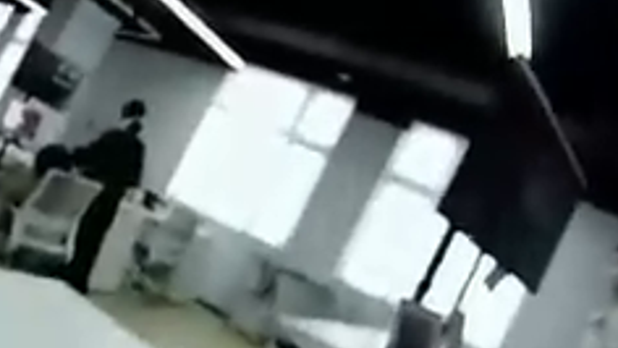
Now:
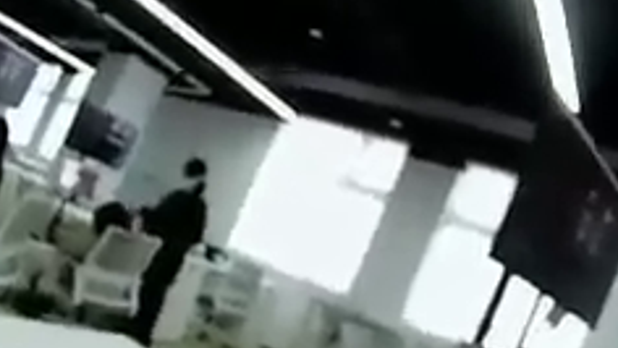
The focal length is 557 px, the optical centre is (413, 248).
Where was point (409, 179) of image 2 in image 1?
[353, 134]
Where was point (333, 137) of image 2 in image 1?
[280, 88]
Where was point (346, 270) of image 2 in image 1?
[284, 224]
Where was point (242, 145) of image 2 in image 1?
[188, 92]
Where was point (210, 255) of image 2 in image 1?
[148, 202]
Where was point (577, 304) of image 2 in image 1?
[520, 270]
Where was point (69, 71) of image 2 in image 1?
[20, 11]
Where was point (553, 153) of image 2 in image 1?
[509, 119]
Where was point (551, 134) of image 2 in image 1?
[509, 101]
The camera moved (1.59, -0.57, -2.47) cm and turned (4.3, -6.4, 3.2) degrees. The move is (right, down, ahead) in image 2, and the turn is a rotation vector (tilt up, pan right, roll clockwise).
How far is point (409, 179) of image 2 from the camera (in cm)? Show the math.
In image 1: (353, 134)
Lens distortion: small
Corrected for the turn = (353, 134) rotated by (-4.3, 6.4, -3.2) degrees = (411, 179)
Parallax in x = 411 - 409 = 2 px, too small to triangulate
Depth ≈ 532.0 cm
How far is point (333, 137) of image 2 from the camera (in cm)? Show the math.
In image 1: (280, 88)
Lens distortion: too large to triangulate
Depth ≈ 562.8 cm
